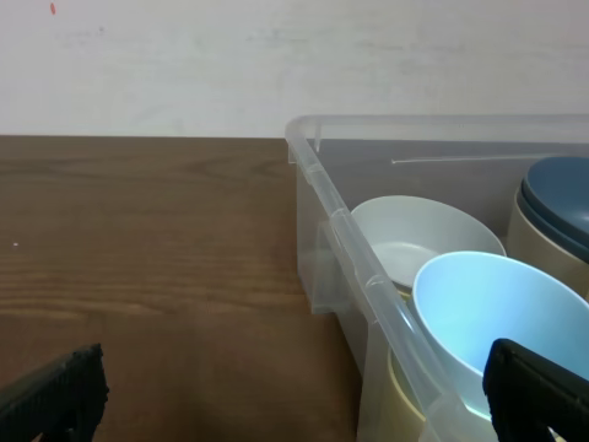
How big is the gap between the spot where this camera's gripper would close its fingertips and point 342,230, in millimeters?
108

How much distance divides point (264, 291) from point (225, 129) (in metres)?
0.333

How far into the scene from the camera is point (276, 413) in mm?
256

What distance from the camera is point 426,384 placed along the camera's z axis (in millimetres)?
132

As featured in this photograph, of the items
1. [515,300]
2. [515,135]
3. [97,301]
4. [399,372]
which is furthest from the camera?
[515,135]

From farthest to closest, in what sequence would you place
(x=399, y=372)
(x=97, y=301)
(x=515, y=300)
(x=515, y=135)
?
1. (x=515, y=135)
2. (x=97, y=301)
3. (x=515, y=300)
4. (x=399, y=372)

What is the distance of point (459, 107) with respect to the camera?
619 mm

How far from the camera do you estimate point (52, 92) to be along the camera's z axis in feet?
1.793

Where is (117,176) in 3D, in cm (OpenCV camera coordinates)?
(-22.0, -5.5, 48.9)

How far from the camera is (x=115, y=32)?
513 millimetres

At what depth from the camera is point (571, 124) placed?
14.77 inches

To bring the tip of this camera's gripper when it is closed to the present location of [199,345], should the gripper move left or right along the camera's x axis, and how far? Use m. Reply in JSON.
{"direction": "left", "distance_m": 0.068}

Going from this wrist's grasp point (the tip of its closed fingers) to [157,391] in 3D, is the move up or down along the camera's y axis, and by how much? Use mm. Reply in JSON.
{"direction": "down", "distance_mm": 79}

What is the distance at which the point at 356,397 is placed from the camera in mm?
269

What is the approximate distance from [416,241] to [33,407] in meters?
0.326

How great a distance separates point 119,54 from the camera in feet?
1.735

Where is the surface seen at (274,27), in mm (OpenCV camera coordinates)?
(-27, -257, 529)

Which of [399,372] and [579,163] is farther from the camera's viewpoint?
[579,163]

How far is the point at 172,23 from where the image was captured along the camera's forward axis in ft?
1.688

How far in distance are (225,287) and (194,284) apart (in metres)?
0.027

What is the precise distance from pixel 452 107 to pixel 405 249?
1.181ft

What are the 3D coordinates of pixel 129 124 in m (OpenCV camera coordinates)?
(-0.244, -0.142, 0.583)

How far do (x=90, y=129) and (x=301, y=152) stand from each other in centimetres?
44.8

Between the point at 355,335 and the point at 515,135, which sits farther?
the point at 515,135

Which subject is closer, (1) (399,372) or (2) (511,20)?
(1) (399,372)

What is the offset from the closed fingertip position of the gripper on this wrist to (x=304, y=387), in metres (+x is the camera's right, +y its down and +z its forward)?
(0.010, 0.080, 0.178)

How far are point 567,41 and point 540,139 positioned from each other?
0.325 m
